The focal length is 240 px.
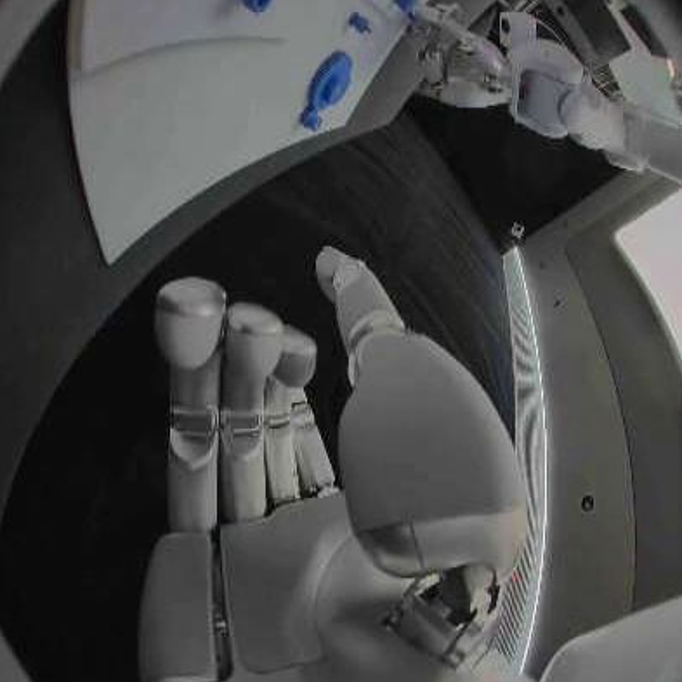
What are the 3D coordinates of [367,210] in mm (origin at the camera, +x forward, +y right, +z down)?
(1060, 124, -500)

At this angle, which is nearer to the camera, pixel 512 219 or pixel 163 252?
pixel 163 252

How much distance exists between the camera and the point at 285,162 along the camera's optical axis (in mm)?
298

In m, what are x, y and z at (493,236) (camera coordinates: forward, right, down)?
(2.675, 2.051, -1.150)

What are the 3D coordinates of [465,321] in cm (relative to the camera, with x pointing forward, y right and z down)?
(129.7, 75.1, -10.0)

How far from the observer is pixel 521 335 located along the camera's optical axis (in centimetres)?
177.2

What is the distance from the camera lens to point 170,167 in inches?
4.72

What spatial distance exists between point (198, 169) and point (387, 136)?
1.98m

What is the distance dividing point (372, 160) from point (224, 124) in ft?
4.67

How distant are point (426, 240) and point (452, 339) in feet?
1.71

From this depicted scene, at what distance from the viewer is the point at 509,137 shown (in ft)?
6.62

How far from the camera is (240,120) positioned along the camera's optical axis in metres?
0.15

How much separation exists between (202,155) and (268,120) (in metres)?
0.07

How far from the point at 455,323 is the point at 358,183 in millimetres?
790

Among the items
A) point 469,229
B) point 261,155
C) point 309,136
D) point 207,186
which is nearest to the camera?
point 207,186

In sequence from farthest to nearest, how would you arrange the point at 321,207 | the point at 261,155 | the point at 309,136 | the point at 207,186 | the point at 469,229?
the point at 469,229 > the point at 321,207 > the point at 309,136 > the point at 261,155 > the point at 207,186

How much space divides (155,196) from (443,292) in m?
1.33

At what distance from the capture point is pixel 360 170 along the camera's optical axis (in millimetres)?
1167

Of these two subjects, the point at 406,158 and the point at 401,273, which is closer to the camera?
the point at 401,273

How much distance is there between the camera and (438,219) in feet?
5.22

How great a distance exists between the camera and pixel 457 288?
136.9 cm

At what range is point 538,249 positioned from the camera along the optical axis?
2.18 m

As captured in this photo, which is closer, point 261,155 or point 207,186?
point 207,186
